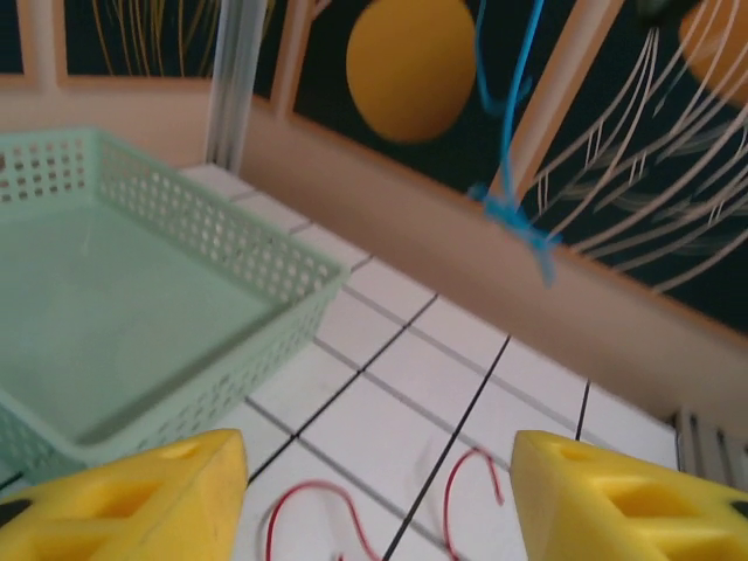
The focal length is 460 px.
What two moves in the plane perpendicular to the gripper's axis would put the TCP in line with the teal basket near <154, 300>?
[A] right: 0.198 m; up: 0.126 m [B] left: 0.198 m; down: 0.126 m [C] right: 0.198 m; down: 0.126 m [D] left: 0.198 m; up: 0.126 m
B
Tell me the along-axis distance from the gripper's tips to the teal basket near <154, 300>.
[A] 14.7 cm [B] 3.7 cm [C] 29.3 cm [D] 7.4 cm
C
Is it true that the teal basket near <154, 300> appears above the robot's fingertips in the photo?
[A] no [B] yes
B
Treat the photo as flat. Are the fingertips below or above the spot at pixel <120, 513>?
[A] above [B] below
A
